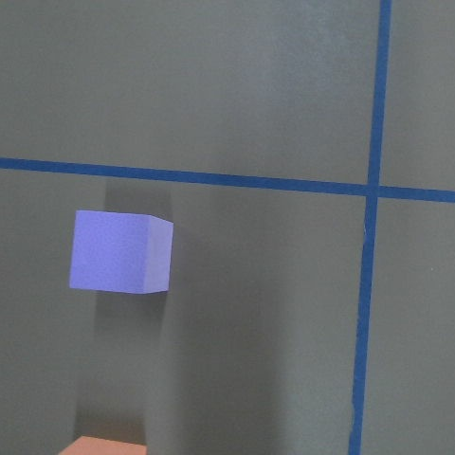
gripper opening for the purple block: 3.2 in.
distance camera to the purple block: 13.3 in.
